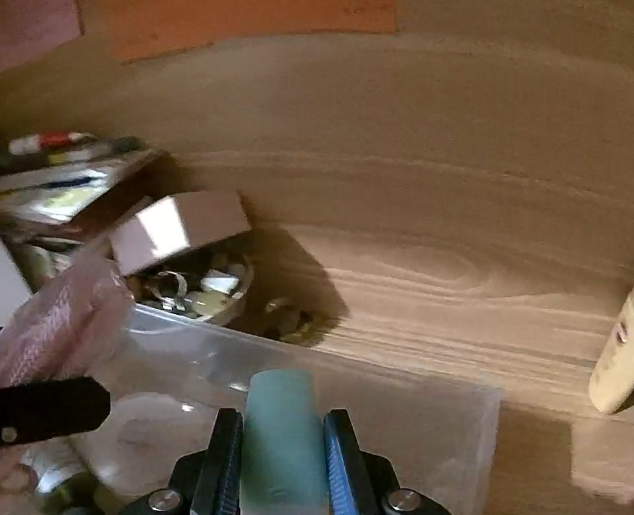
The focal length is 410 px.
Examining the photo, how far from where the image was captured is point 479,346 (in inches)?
11.33

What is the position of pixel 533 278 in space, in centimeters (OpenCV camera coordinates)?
(14.7, 0.9, 25.0)

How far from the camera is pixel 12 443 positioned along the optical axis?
0.09 meters

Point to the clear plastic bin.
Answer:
[418,413]

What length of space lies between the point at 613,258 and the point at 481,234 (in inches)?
3.76

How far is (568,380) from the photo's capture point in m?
0.25

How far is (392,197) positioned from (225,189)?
12.3 centimetres

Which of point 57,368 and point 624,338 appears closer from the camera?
point 57,368

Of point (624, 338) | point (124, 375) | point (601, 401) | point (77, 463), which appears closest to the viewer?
point (77, 463)

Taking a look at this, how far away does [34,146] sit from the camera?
0.29 m

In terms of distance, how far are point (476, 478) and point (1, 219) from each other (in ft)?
1.07

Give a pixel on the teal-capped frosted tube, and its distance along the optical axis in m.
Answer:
(282, 479), 0.095 m

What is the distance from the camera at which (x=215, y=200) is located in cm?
27.5

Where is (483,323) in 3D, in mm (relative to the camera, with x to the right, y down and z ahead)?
(123, 44, 280)

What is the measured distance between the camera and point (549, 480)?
0.19 metres

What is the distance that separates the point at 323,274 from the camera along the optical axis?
309mm

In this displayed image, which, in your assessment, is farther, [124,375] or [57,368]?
[124,375]

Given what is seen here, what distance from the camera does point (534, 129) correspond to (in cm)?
20.7

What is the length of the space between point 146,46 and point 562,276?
1.080 ft
